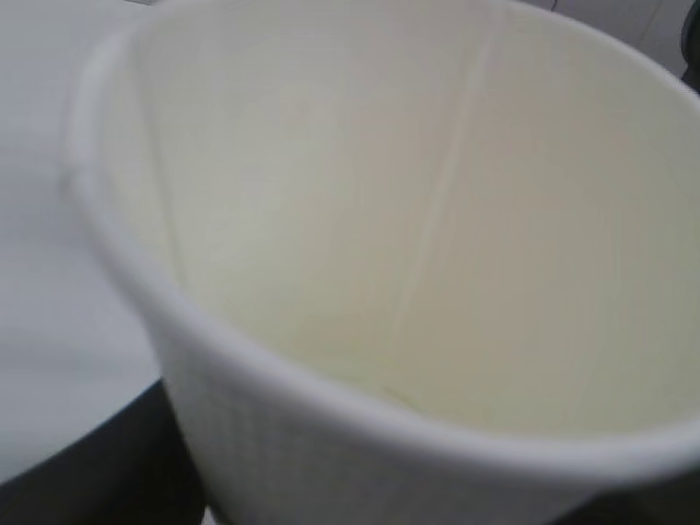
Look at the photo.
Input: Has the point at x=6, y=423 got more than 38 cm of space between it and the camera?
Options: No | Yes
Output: No
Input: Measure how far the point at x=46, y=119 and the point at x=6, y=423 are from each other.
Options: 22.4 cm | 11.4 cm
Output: 22.4 cm
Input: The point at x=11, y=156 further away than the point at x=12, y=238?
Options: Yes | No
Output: Yes
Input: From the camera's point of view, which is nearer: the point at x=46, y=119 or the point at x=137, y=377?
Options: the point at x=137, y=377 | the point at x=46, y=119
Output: the point at x=137, y=377
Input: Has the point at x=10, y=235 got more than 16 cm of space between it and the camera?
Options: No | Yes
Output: Yes
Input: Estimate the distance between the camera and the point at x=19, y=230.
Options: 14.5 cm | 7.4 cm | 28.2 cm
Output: 28.2 cm
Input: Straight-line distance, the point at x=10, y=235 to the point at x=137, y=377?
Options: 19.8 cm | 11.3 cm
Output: 11.3 cm
